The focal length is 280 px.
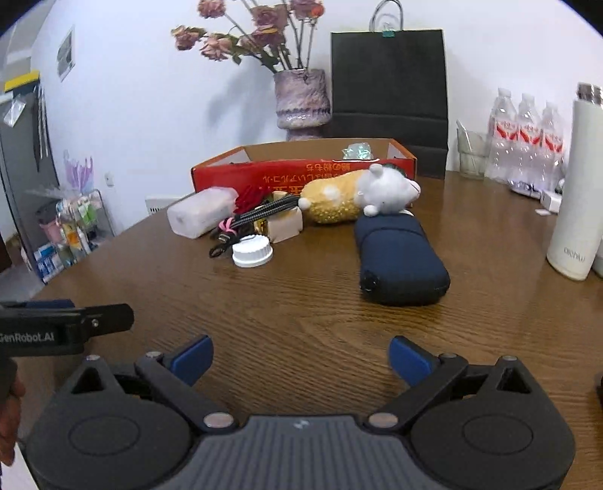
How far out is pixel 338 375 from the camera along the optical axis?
156 millimetres

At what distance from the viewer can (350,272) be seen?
24.4cm

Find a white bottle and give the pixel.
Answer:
(579, 188)

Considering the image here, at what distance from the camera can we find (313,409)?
13.8 centimetres

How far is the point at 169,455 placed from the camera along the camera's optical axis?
1.60 inches

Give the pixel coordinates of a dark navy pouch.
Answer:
(399,256)

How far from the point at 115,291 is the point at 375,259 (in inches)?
10.16

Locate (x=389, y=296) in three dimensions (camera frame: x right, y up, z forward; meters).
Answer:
(0.060, -0.018, 0.191)

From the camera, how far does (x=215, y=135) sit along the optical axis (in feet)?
2.69

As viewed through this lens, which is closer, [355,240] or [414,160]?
[355,240]

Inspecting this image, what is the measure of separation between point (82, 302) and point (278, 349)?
0.771ft

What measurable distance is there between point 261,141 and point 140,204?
32.48 inches

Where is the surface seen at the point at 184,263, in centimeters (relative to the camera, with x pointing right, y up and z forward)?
(-12.9, 0.9, 28.4)

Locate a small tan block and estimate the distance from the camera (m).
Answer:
(285, 225), 0.298 m

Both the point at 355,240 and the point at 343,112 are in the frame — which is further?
the point at 343,112

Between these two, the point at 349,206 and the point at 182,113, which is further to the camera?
the point at 182,113

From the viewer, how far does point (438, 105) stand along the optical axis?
0.42m

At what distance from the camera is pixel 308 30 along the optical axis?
0.49 m

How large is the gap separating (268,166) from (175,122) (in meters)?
0.77

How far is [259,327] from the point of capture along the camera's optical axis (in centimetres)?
19.5
